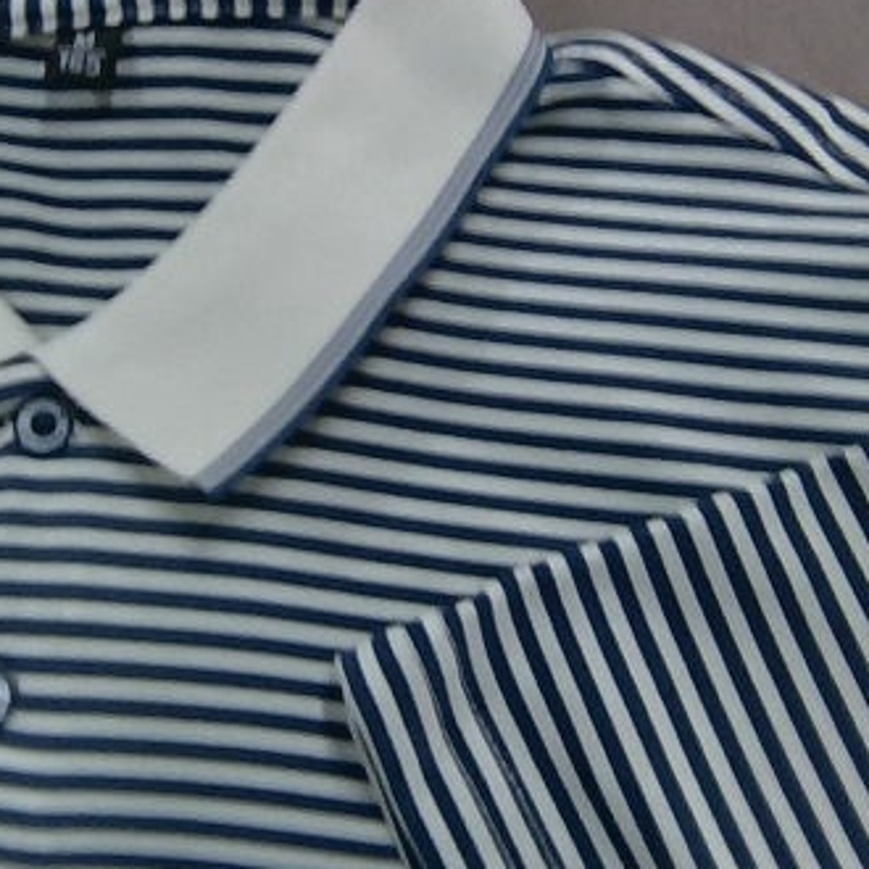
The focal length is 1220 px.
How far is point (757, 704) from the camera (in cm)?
20.3
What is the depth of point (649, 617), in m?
0.209
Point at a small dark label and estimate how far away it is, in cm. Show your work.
Location: (80, 61)
Edge pixels: (43, 59), (117, 59)
Size in the image = 117 - 43 = 74 px
Actual size ≈ 1.5 cm
Depth = focal length · actual size / size in the image = 1220 · 1.5 / 74 = 24.7 cm
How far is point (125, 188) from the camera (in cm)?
24.6
